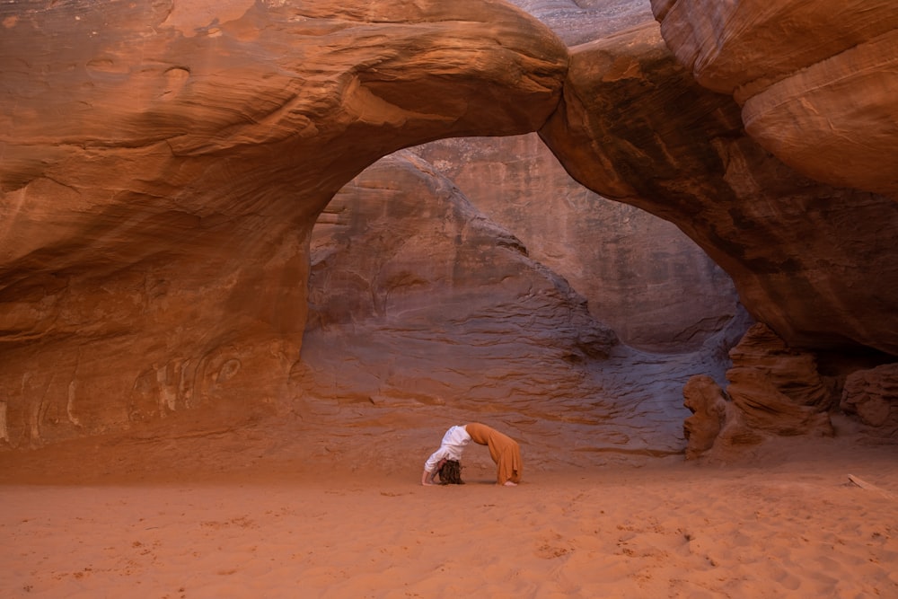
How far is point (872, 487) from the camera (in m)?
5.461
